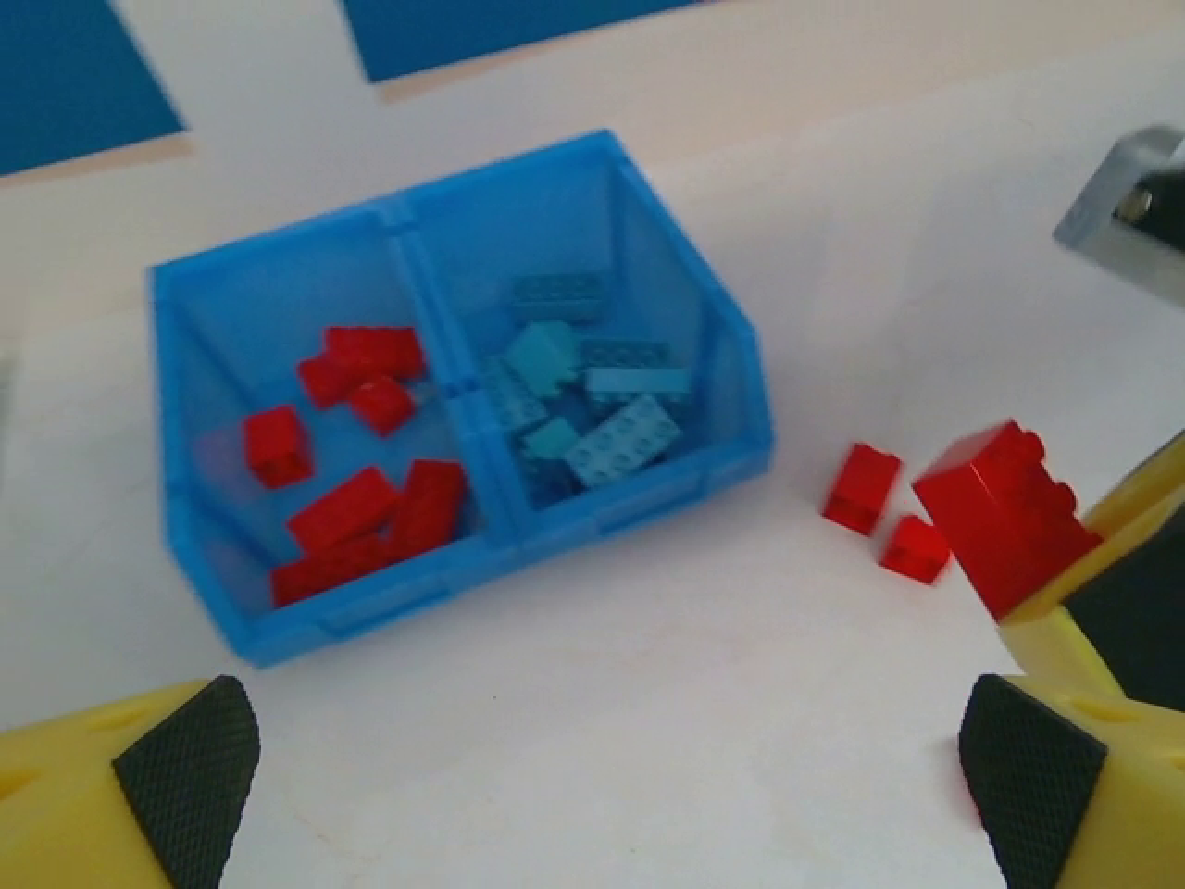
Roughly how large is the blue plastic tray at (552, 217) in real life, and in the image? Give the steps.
Physical size ≈ 29.9 cm
Edges: (166, 481), (726, 294)
Apparent size = √((726 − 166)² + (481 − 294)²) = 590 px
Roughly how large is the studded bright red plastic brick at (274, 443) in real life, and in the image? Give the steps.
Physical size ≈ 4.9 cm
Edges: (264, 411), (288, 483)
Apparent size = √((288 − 264)² + (483 − 411)²) = 76 px
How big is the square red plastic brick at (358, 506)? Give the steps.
Physical size ≈ 6.1 cm
Edges: (303, 543), (391, 486)
Apparent size = √((391 − 303)² + (543 − 486)²) = 105 px
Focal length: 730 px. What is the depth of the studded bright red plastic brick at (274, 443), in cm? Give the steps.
Distance = focal length × physical size / apparent size = 730 × 4.9 / 76 = 47.1 cm
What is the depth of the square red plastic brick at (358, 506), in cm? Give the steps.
Distance = focal length × physical size / apparent size = 730 × 6.1 / 105 = 42.4 cm
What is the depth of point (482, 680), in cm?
39.8
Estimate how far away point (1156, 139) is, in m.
0.14
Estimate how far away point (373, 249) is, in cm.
46.9
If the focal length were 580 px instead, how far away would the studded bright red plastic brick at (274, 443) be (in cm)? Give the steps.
Distance = focal length × physical size / apparent size = 580 × 4.9 / 76 = 37.4 cm
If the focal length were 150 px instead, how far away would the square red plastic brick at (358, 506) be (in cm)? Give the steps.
Distance = focal length × physical size / apparent size = 150 × 6.1 / 105 = 8.7 cm
